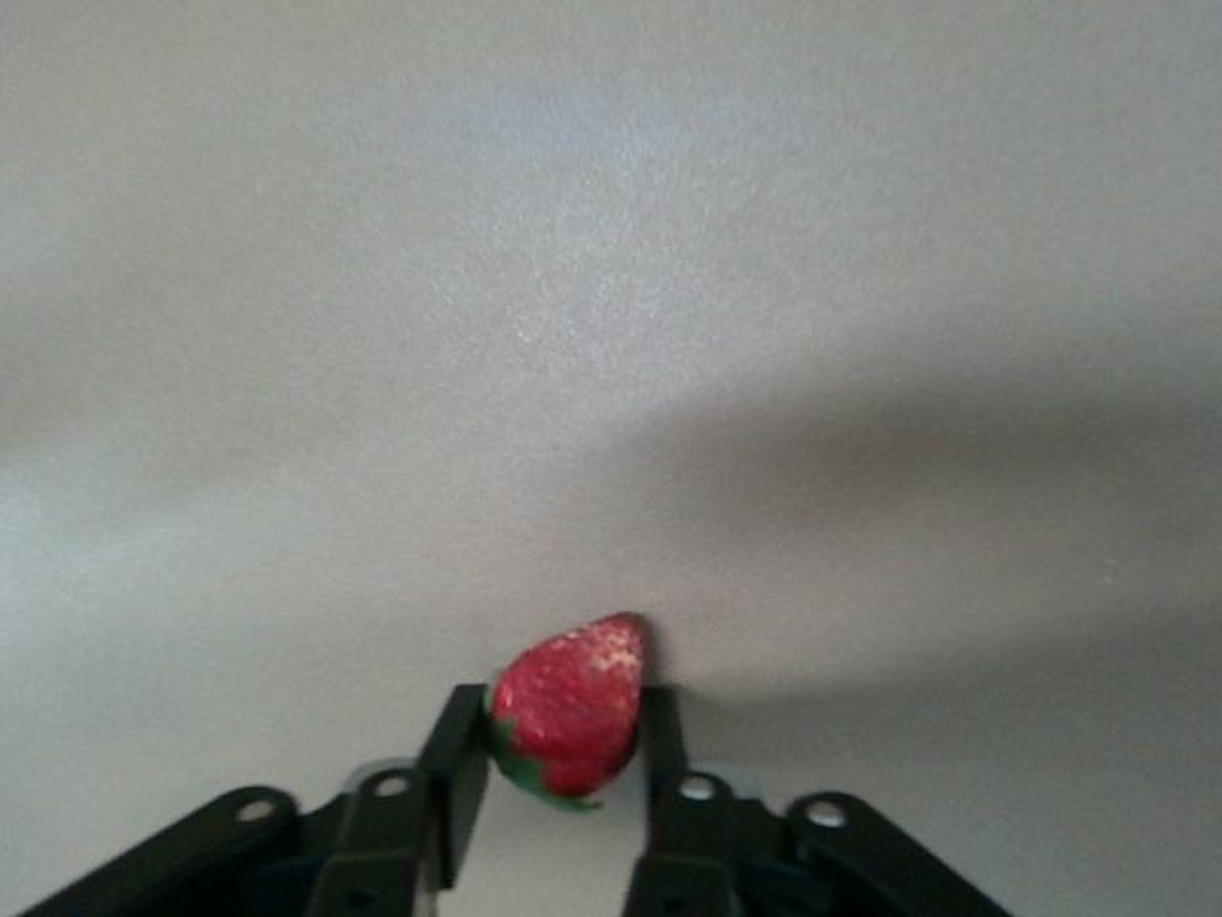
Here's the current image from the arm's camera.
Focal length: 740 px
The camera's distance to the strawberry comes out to 13.9 cm.
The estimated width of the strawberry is 2.9 cm.
